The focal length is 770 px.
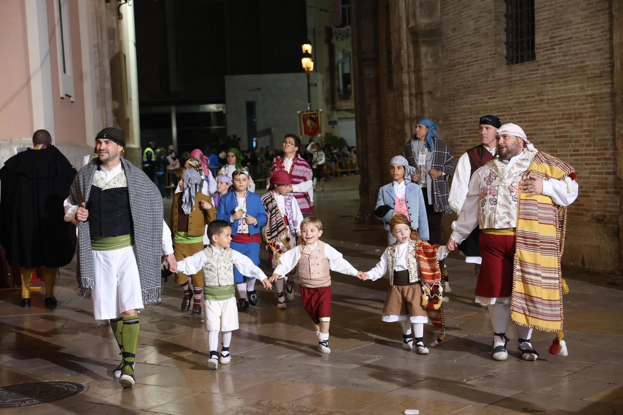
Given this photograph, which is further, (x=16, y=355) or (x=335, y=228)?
(x=335, y=228)

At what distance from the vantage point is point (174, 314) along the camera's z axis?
900cm

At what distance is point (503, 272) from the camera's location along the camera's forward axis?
645 cm

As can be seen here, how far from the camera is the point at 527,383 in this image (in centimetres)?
572

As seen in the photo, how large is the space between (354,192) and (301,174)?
62.3 ft

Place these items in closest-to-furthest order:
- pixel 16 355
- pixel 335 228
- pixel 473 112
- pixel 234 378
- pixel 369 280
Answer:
pixel 234 378 → pixel 16 355 → pixel 369 280 → pixel 473 112 → pixel 335 228

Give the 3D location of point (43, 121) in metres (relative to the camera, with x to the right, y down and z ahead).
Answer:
(-4.42, -1.41, 12.69)

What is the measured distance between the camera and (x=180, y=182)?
353 inches

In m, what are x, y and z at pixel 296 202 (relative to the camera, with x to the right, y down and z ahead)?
(-0.18, -0.06, 9.52)

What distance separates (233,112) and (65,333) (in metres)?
36.4

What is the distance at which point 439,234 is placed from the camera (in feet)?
32.6

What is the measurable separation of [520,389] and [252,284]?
4269 millimetres

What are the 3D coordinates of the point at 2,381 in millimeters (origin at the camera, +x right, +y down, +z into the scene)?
(-2595, 1467, 6469)

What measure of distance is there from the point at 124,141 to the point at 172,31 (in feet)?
141

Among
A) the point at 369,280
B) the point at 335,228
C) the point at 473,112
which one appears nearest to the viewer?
the point at 369,280

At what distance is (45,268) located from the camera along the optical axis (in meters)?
9.83

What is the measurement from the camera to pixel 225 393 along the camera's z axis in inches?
228

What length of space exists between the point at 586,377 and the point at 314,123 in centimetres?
2625

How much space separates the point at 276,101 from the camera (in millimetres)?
44000

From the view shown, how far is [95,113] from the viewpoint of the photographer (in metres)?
18.0

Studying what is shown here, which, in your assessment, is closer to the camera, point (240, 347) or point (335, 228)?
point (240, 347)

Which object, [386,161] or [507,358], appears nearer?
[507,358]

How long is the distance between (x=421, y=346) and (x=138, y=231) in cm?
262
